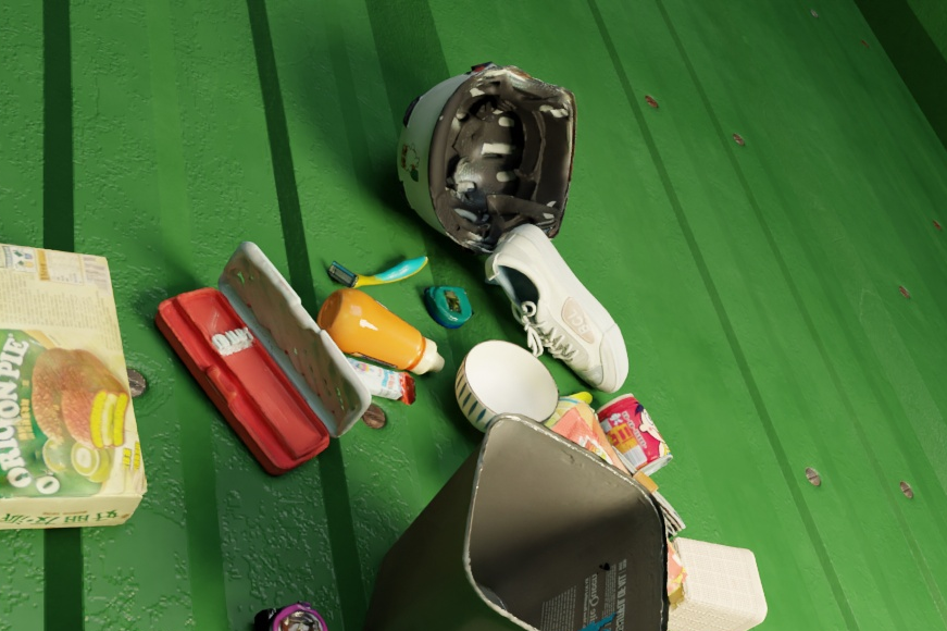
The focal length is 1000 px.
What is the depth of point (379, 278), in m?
1.14
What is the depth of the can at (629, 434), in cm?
121.7
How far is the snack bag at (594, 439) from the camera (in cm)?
102.7
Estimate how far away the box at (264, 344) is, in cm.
93.1
